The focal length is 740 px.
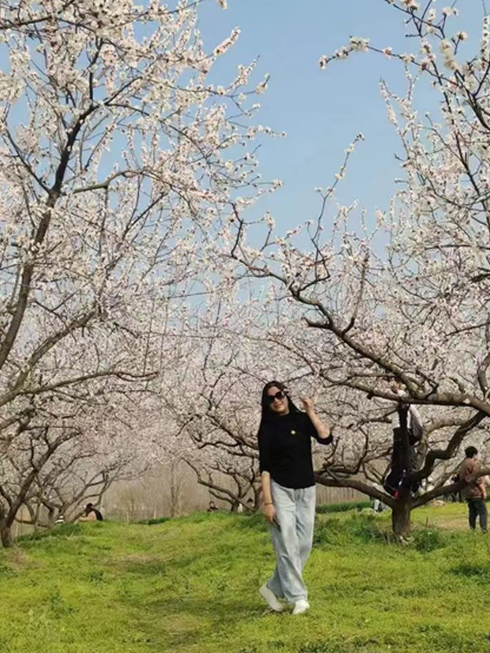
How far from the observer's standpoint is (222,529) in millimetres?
20025

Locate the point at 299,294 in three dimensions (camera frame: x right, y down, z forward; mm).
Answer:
(618, -363, 8332)

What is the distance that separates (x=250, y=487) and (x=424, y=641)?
1020 inches

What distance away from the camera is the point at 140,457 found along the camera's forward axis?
113ft

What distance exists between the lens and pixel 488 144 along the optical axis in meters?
5.76

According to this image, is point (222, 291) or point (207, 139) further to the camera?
point (222, 291)

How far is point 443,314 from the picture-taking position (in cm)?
1018

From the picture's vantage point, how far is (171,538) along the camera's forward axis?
22.4 meters

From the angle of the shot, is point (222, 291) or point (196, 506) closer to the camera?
point (222, 291)

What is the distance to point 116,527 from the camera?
27.3 metres

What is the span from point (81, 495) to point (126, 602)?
79.6 ft

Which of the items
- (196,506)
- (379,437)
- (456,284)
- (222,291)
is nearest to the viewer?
(456,284)

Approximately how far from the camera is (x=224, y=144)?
796 cm

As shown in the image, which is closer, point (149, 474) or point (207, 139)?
point (207, 139)

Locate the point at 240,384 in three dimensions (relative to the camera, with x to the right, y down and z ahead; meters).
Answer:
(-0.12, 1.74, 21.82)

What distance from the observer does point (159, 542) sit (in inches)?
841

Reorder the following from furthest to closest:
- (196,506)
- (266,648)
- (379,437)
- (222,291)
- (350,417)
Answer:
(196,506) > (379,437) > (350,417) > (222,291) > (266,648)

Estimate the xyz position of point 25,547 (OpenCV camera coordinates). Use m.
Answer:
(-5.20, 5.23, 17.23)

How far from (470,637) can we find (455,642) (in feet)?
0.57

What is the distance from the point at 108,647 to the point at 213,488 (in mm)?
24007

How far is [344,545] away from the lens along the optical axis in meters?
12.6

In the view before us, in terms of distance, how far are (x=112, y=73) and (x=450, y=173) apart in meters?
4.11

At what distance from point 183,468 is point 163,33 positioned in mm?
42805
